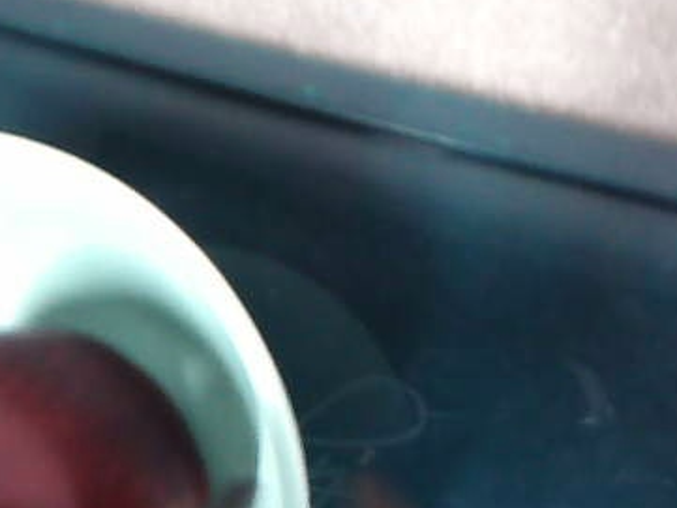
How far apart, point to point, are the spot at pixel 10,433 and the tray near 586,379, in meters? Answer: 0.10 meters
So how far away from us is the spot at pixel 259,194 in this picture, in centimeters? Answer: 17 centimeters
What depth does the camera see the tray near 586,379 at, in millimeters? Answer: 154 millimeters
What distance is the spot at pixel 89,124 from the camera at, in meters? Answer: 0.18 meters
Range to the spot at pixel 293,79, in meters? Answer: 0.17 meters
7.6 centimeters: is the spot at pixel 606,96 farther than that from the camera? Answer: yes
